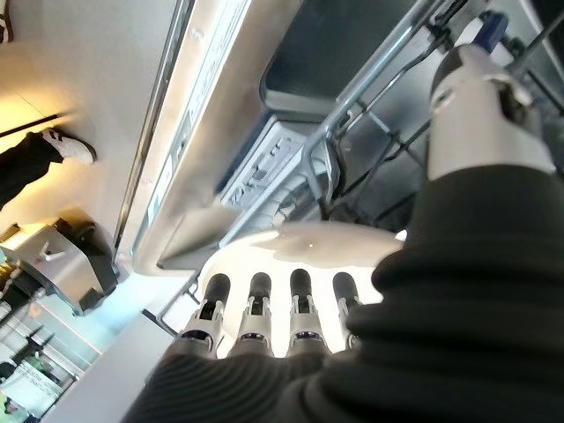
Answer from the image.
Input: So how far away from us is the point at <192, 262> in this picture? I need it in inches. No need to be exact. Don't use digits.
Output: Sixteen inches
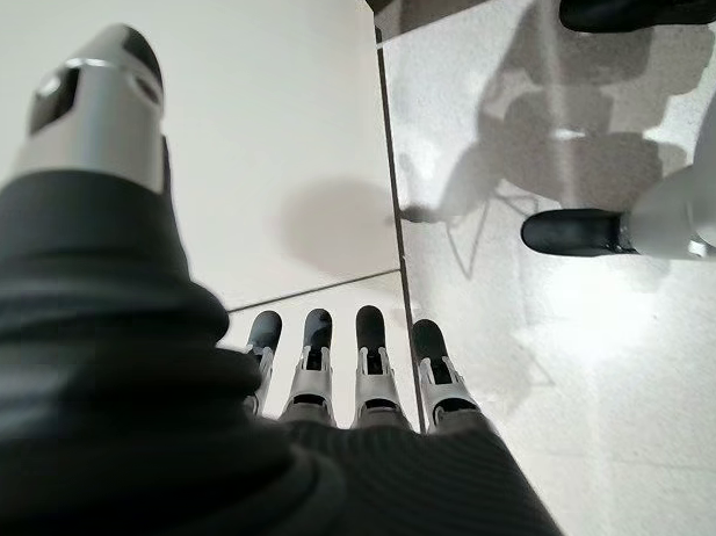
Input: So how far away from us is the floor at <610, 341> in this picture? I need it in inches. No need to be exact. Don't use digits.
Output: Twenty-three inches
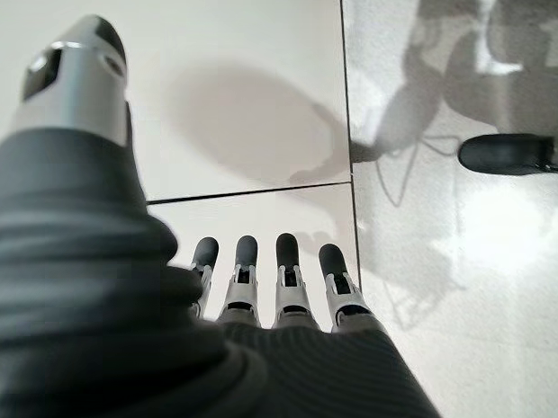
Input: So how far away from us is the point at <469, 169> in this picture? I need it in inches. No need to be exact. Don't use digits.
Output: Twenty-three inches
